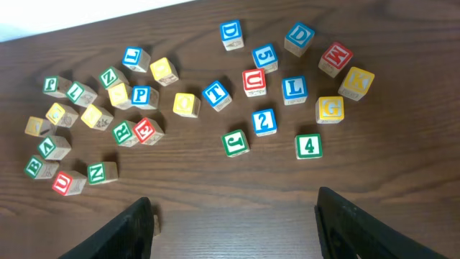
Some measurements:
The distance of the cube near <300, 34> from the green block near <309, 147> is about 15.9 cm.
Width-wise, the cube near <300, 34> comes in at 3.5 cm.
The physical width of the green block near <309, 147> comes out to 3.2 cm.
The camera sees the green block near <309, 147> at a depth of 30.0 cm.
